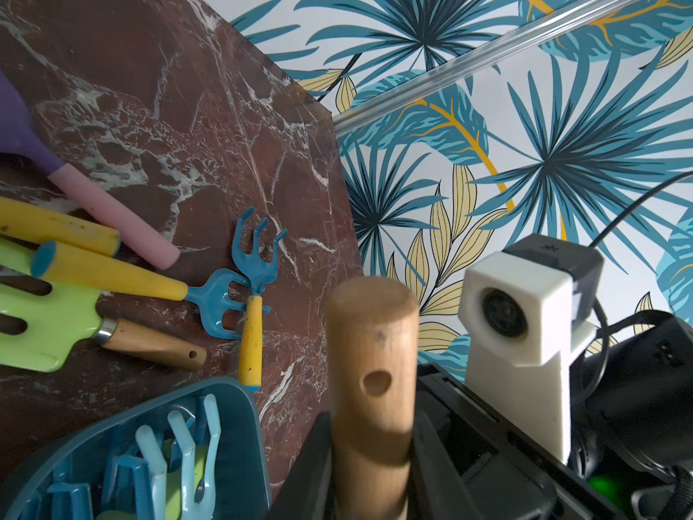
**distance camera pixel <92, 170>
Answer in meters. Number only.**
0.272

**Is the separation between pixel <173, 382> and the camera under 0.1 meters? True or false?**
False.

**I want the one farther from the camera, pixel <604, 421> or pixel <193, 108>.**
pixel <193, 108>

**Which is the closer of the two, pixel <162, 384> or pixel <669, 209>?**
pixel <162, 384>

